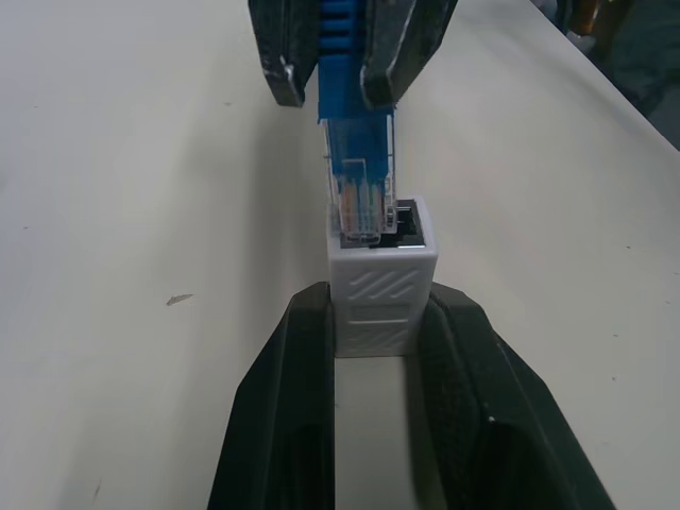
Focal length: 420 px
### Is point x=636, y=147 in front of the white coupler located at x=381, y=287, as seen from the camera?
no

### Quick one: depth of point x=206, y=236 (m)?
0.134 m

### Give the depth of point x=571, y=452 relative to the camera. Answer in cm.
5.6 cm

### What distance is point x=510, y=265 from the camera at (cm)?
12.2 cm

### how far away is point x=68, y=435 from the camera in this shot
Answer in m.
0.094 m

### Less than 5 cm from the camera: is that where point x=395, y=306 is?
no

